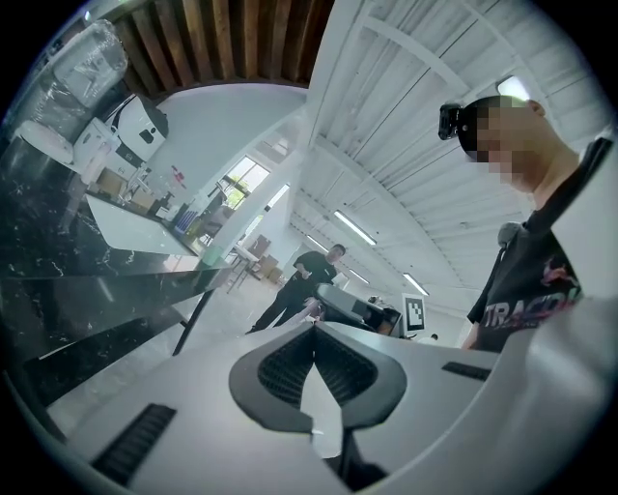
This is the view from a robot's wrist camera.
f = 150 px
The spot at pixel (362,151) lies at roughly 1.79 m from the camera.
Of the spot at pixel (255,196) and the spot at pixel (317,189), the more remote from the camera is the spot at pixel (317,189).
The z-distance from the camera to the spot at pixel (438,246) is 2.26 m.
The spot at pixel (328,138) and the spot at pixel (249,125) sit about 1.26 m from each other.
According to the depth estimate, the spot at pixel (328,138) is 1.92 m from the camera.
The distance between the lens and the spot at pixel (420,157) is 1.33 m.
